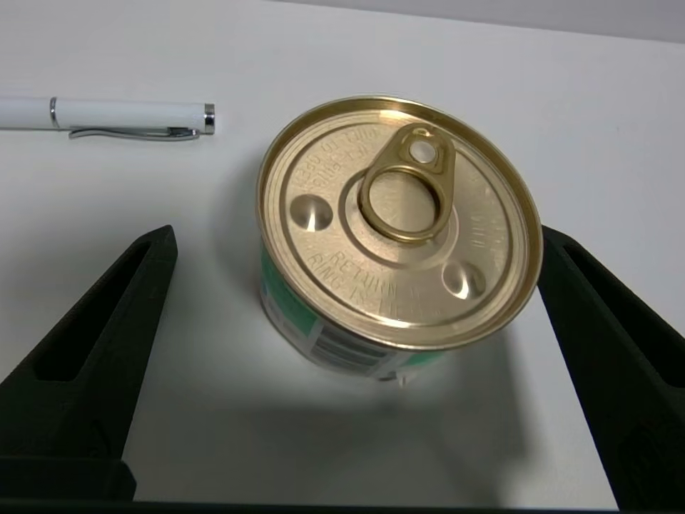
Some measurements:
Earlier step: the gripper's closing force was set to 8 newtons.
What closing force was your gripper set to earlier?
It was set to 8 newtons.

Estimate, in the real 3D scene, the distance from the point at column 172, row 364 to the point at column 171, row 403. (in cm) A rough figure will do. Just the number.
1

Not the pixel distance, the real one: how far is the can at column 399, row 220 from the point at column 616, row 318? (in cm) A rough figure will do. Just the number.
5

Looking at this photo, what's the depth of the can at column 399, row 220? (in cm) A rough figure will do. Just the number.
11

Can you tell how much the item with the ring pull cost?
No, I can't tell its price from a photo.

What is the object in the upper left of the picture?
A white pen with a silver clip

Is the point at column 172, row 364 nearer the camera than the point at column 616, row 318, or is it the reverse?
point at column 616, row 318

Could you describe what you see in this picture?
A sealed metal can with a gold-coloured pull-tab lid stands on a white surface between two black gripper fingers, with a white pen off to the left.

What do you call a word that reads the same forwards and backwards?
A word that reads the same both ways is called a palindrome.

